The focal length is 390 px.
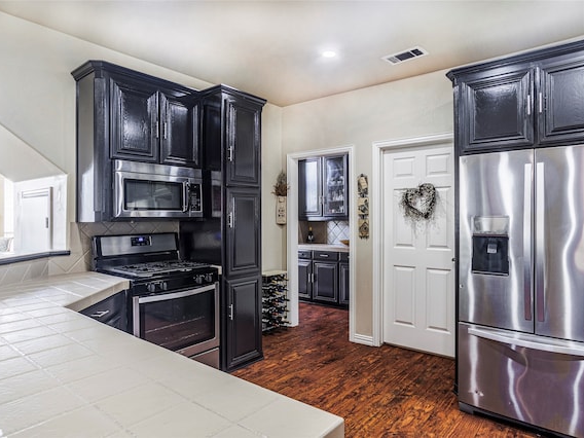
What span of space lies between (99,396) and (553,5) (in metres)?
3.05

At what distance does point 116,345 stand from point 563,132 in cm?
260

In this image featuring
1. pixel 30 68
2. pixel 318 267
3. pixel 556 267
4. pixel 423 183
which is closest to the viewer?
pixel 556 267

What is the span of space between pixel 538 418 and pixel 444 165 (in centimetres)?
214

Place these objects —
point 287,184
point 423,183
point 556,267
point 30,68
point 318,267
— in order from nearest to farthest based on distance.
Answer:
point 556,267
point 30,68
point 423,183
point 287,184
point 318,267

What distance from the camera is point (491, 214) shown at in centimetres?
250

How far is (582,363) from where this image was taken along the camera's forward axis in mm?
2177

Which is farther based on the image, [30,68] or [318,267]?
[318,267]

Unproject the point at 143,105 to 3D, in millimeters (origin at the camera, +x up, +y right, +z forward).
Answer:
(859, -1121, 2978)

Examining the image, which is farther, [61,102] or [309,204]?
[309,204]

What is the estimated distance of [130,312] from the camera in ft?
8.60

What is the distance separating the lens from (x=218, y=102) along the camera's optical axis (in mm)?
3264

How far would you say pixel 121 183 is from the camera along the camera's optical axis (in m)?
2.82

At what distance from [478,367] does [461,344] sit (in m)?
0.17

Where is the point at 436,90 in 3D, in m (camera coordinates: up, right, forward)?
(1.16, 1.31, 3.49)

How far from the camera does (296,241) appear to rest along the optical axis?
4.72m

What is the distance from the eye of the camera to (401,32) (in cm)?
274

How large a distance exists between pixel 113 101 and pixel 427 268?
3009 mm

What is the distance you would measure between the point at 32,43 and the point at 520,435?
4070 millimetres

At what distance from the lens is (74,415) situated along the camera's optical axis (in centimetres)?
79

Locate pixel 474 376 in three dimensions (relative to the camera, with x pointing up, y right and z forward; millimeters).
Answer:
(-1051, 1216, 2559)

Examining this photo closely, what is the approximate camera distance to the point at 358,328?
4021 millimetres

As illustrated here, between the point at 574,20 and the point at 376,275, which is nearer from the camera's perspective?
the point at 574,20
